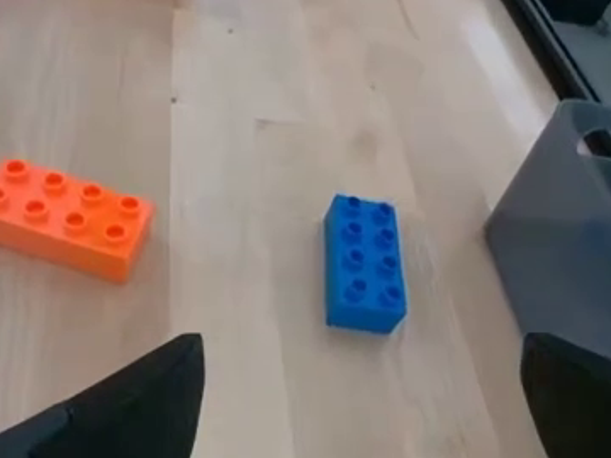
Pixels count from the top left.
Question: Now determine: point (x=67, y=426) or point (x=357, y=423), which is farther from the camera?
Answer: point (x=357, y=423)

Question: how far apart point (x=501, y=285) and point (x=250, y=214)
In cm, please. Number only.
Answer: 13.9

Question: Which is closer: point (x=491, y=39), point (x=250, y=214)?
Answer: point (x=250, y=214)

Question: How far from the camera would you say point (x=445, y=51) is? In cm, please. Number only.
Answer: 43.3

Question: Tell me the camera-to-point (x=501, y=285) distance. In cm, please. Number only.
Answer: 29.3

